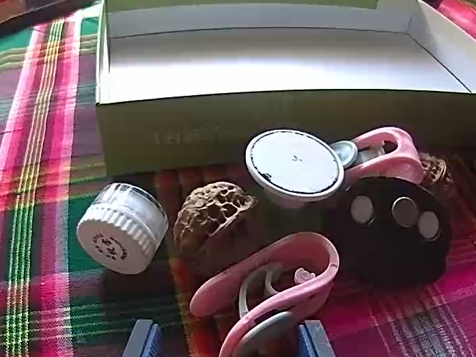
Reading this photo right to left, which comes first, the round white-faced disc or the walnut?
A: the round white-faced disc B: the walnut
Answer:
A
Making a two-panel strip of the walnut and the round white-faced disc arranged as they are in the photo, which panel goes on the right, the walnut or the round white-faced disc?
A: the walnut B: the round white-faced disc
Answer:
B
